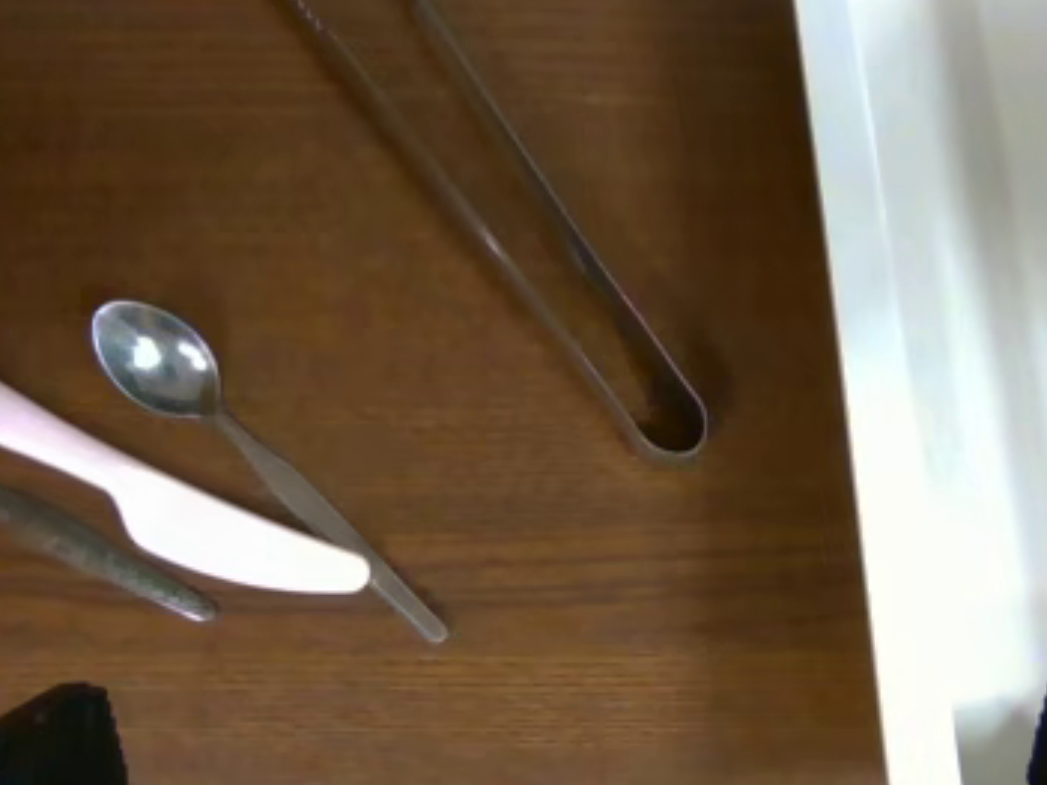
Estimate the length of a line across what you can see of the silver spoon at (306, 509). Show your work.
Physical size ≈ 13.9 cm
Endpoints: (102, 305), (438, 641)
Apparent size = √((438 - 102)² + (641 - 305)²) = 475 px
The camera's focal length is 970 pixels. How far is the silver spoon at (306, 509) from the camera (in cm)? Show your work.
Distance from the camera = focal length · physical size / apparent size = 970 · 13.9 / 475 = 28.4 cm
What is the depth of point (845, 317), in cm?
26.0
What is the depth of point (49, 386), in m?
0.298
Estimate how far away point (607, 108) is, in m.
0.324
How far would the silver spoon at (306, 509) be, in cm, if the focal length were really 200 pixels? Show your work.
Distance from the camera = focal length · physical size / apparent size = 200 · 13.9 / 475 = 5.9 cm
